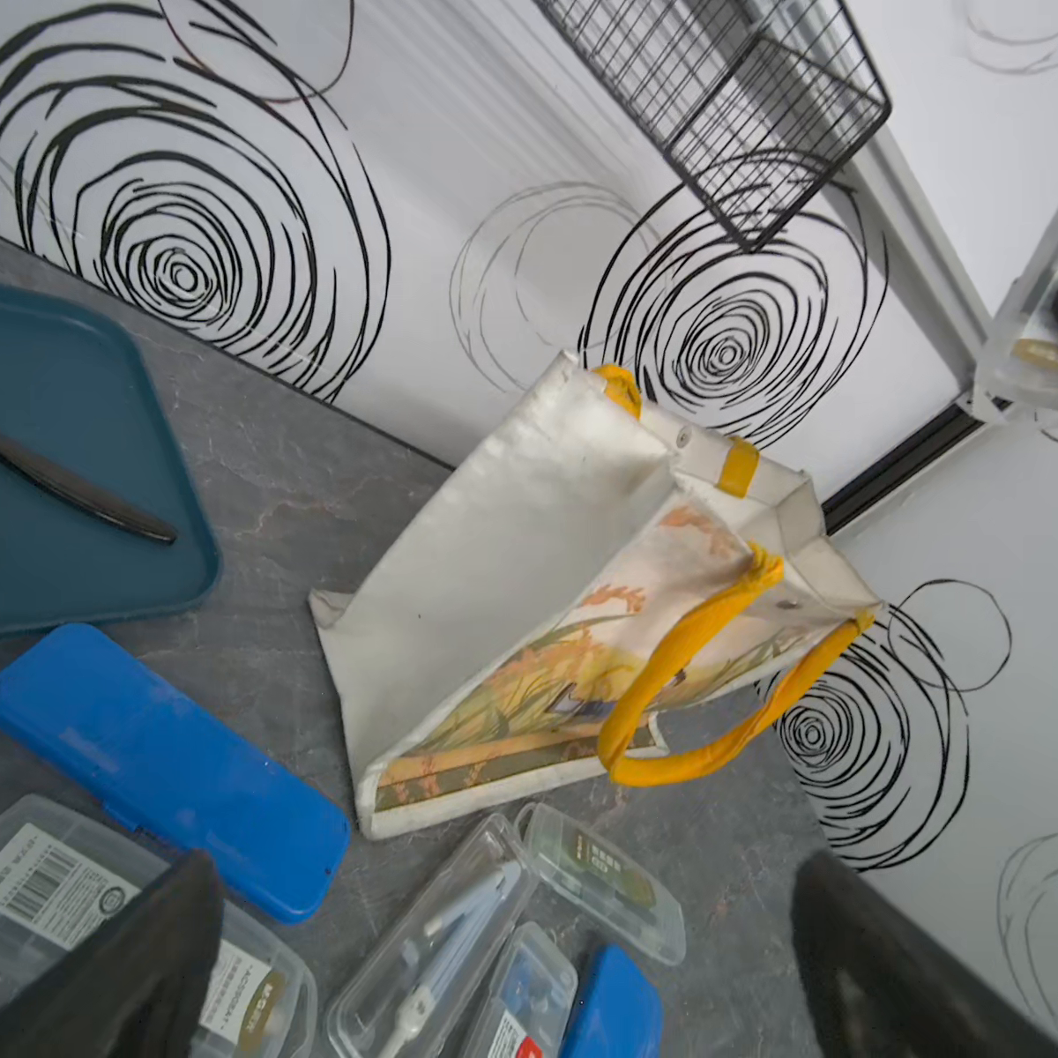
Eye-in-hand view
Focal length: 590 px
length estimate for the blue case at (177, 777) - 0.16 m
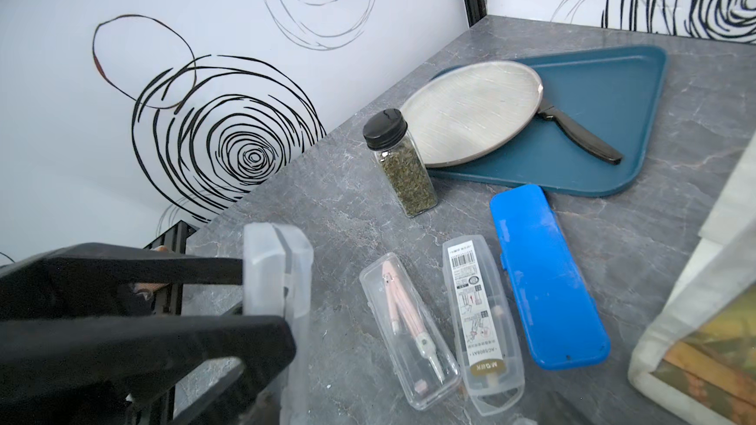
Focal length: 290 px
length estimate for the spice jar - 0.11 m
